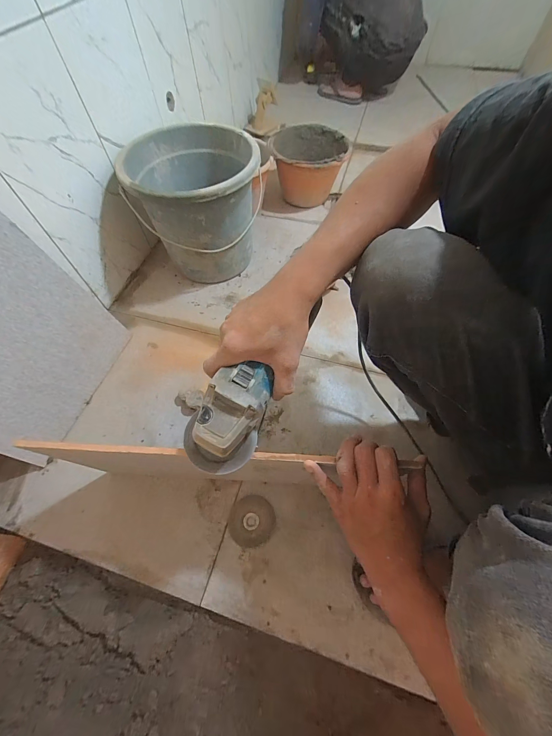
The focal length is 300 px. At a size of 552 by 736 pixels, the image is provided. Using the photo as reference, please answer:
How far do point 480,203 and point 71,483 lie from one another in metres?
0.75

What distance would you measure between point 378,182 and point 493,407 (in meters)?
0.27

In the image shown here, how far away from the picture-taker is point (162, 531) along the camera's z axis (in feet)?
1.80

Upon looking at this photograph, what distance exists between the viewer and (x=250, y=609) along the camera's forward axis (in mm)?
488

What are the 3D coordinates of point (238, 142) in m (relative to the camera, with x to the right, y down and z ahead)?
(-0.090, -0.550, 0.712)

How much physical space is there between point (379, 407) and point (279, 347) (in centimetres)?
40.5

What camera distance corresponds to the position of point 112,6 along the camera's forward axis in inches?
24.46

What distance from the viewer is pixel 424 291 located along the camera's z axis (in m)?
0.28

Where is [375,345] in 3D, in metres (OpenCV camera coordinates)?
(0.107, -0.025, 0.323)

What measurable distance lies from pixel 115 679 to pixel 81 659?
0.207ft

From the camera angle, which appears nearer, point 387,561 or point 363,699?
point 387,561

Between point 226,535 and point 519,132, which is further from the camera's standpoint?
point 226,535

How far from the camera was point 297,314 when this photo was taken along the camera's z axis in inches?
12.35

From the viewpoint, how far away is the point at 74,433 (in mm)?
634

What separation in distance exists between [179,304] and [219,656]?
2.372 feet

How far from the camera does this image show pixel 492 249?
26.8cm

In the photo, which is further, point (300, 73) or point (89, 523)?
point (300, 73)

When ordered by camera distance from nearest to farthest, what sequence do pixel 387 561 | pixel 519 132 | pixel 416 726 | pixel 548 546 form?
1. pixel 548 546
2. pixel 519 132
3. pixel 387 561
4. pixel 416 726

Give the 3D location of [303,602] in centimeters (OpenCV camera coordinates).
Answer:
(4.4, 37.3, 49.3)

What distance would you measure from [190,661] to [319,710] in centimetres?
20.4

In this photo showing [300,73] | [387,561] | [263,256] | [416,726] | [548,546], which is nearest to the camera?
[548,546]

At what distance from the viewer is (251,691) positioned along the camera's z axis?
46.6 centimetres

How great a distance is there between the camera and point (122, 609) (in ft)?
1.68
